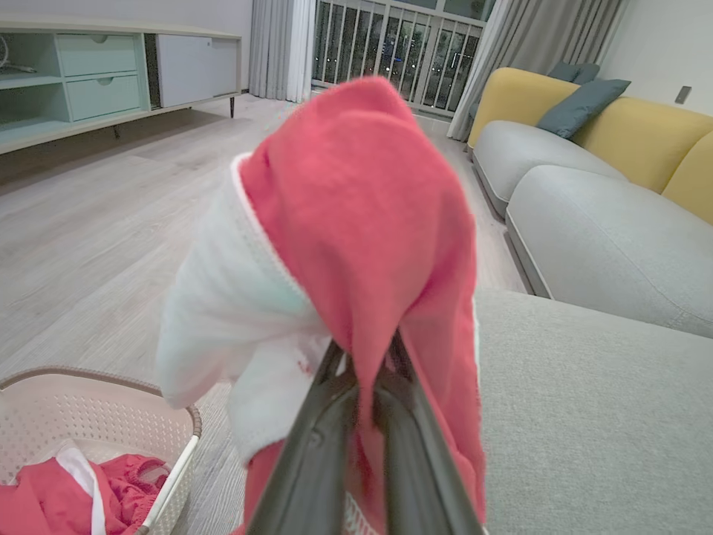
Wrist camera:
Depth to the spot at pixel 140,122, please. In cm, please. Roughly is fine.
The spot at pixel 140,122 lies at roughly 220 cm from the camera.

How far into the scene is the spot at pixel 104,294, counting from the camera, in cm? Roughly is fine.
The spot at pixel 104,294 appears at a camera distance of 92 cm.

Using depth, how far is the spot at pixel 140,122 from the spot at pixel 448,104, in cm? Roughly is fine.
The distance separating the spot at pixel 140,122 and the spot at pixel 448,104 is roughly 306 cm.

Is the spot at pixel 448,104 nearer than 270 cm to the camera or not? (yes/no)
No

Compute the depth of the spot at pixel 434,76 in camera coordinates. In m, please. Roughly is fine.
The estimated depth of the spot at pixel 434,76 from the camera is 3.89 m.

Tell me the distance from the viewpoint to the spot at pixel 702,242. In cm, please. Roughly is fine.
Along the camera's viewing axis, the spot at pixel 702,242 is 92 cm out.

